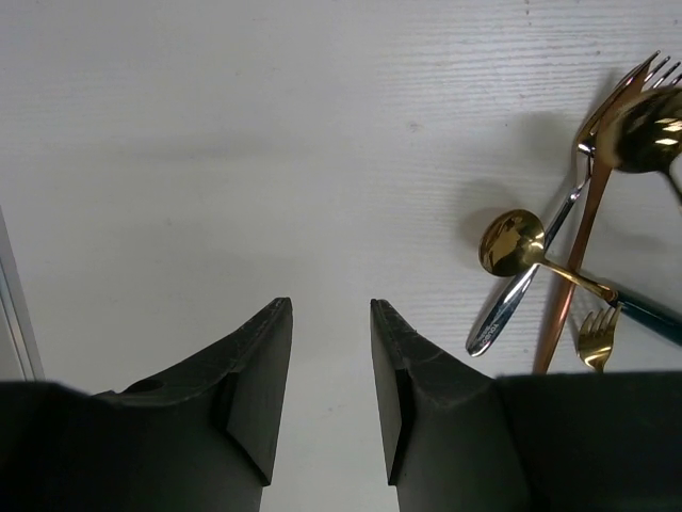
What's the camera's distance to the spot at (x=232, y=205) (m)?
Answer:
0.247 m.
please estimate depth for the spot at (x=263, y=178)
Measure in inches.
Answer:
9.5 in.
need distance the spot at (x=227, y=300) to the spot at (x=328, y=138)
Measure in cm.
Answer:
11.9 cm.
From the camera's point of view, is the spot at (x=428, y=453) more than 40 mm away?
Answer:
Yes.
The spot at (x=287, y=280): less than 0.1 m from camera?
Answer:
No.
